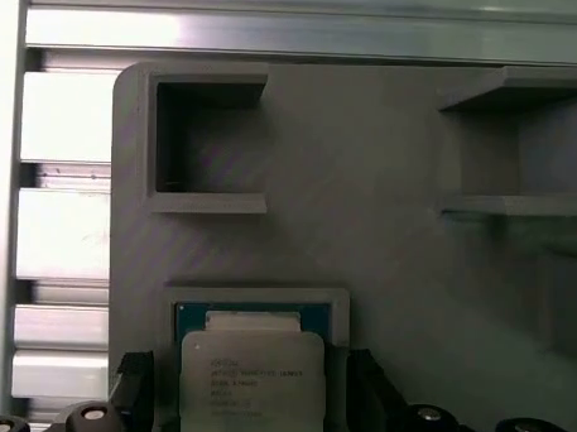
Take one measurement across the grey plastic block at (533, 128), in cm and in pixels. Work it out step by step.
Physical size: about 3.8 cm
Opposite edges: (533, 68), (533, 215)
Size in pixels = 215 - 68 = 147 px
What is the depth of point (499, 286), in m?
0.164
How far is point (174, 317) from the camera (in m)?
0.153
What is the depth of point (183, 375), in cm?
14.8
